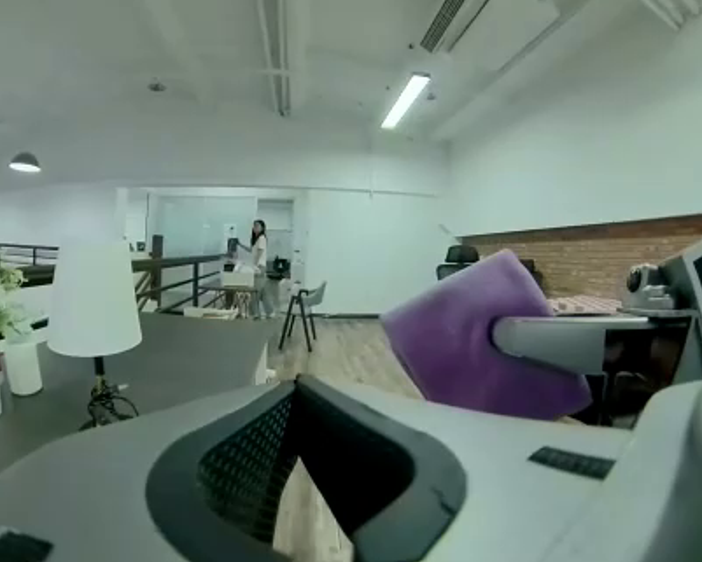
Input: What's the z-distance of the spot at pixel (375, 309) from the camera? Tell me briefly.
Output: 15.2 ft from the camera.
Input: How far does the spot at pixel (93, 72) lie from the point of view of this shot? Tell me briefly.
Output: Around 5.7 ft.
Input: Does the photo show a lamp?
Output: Yes
